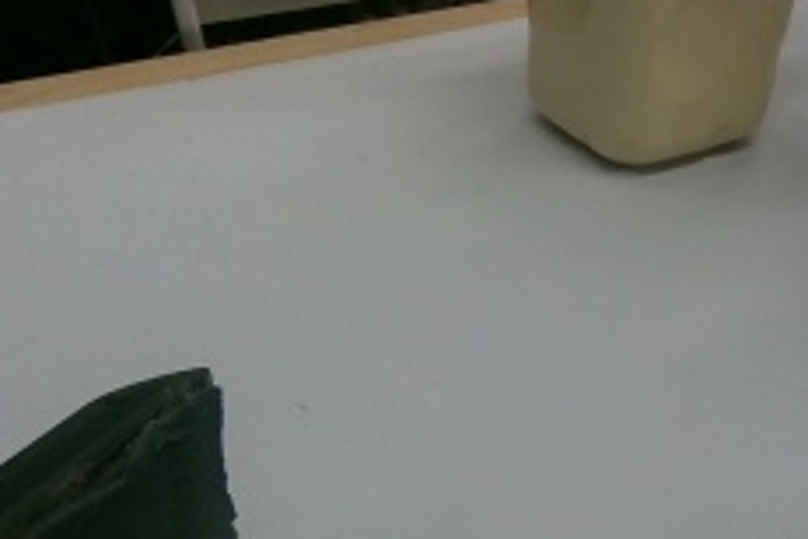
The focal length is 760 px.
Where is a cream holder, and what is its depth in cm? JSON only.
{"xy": [666, 50], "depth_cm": 26.5}
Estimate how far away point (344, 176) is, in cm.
29.7
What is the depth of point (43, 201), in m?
0.28
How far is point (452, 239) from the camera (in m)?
0.26
